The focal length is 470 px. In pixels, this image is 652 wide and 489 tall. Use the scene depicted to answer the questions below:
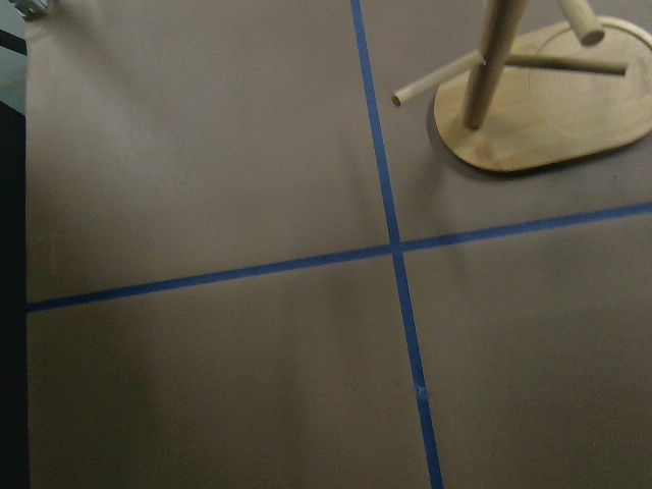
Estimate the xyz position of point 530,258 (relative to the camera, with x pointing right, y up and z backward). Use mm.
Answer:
(188, -10, -438)

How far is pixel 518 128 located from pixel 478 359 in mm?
224

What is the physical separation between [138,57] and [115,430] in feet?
1.36

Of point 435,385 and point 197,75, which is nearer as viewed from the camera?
point 435,385

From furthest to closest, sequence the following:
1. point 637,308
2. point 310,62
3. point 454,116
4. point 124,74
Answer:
point 124,74 → point 310,62 → point 454,116 → point 637,308

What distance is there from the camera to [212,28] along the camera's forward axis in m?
0.55

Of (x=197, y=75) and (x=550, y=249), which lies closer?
(x=550, y=249)

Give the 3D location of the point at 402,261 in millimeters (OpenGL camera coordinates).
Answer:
(74, -14, -457)

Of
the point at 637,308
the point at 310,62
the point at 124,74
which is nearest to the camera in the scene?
the point at 637,308

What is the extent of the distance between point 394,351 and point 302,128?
0.817 feet

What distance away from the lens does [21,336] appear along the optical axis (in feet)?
1.65

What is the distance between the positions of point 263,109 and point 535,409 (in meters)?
0.40

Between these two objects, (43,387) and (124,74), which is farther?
(124,74)

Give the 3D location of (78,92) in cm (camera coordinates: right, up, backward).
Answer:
(-29.4, 18.4, -56.2)

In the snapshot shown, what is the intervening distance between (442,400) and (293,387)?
0.449 ft

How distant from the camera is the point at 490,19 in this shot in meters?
0.33

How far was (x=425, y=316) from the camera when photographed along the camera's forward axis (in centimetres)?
44.2

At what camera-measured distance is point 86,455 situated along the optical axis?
465 mm

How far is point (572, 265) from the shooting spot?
1.413ft

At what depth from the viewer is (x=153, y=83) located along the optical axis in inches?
21.57

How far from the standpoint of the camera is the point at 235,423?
1.473ft

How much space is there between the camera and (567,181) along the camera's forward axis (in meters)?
0.45

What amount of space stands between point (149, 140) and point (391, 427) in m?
0.40
